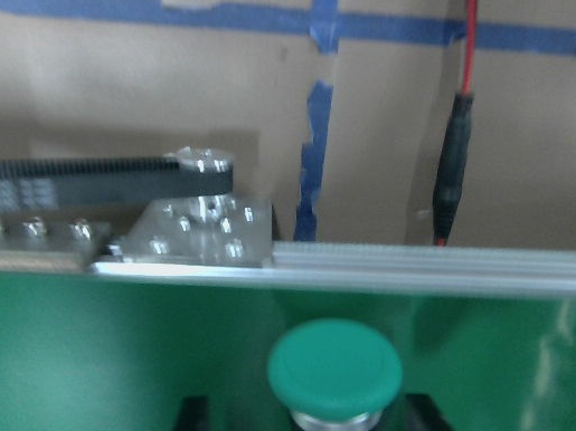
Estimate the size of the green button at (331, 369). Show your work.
True size ≈ 4.2 cm
Endpoints: (267, 369), (400, 369)
Size in the image = 400 - 267 = 133 px
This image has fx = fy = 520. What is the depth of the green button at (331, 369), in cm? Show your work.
Depth = focal length * true size / size in the image = 520 * 4.2 / 133 = 16.4 cm
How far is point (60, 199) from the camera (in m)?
0.182
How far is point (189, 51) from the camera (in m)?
0.219
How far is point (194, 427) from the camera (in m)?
0.135
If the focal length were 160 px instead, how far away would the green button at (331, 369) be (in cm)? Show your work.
Depth = focal length * true size / size in the image = 160 * 4.2 / 133 = 5.1 cm
